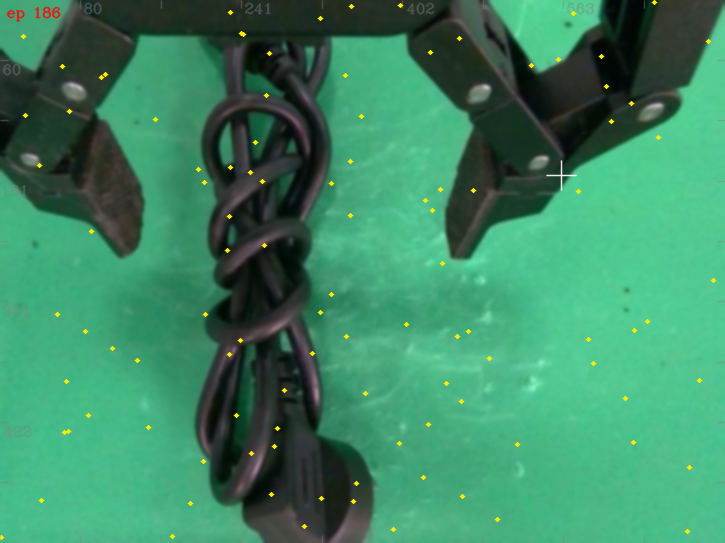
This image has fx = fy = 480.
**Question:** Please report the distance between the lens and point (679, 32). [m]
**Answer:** Roughly 0.080 m.

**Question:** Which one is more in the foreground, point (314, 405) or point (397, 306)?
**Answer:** Closer: point (314, 405)

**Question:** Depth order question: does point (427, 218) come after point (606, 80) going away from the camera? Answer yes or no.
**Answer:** yes

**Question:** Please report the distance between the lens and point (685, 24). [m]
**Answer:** Its depth is about 0.078 m.

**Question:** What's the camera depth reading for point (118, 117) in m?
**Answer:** 0.198 m or so.

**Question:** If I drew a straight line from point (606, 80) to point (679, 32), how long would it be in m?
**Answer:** Around 0.019 m, point to point.

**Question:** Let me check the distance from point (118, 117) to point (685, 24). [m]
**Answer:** The distance is about 0.194 m.

